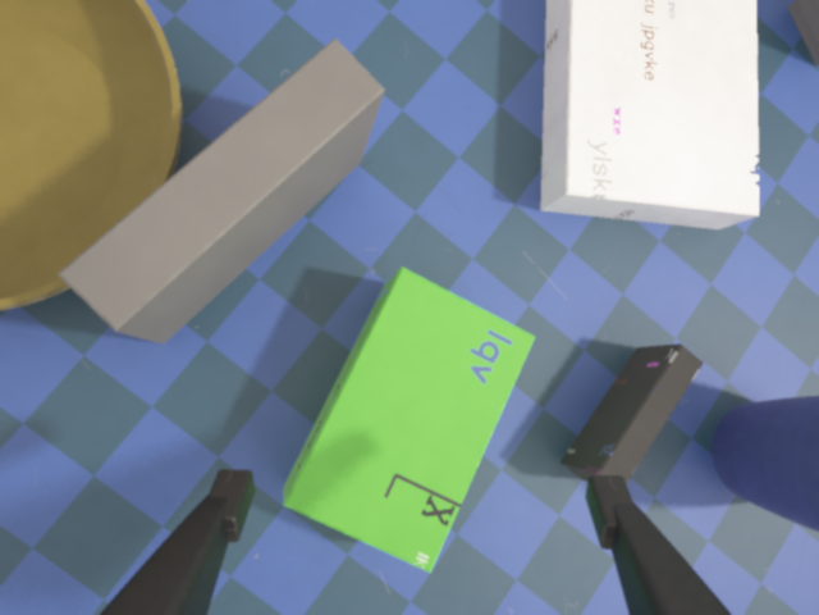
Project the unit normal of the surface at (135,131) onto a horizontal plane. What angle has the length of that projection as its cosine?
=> 61°
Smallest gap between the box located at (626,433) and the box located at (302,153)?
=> 13.6 centimeters
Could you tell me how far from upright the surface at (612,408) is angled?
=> 0°
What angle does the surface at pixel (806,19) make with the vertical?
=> 0°
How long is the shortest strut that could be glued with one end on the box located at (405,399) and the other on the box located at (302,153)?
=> 4.0 centimeters
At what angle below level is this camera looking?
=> 78°
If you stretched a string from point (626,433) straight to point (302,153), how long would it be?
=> 14.8 centimeters
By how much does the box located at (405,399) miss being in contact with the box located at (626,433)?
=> 4.2 centimeters
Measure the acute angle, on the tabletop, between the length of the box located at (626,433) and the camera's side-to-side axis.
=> 52°
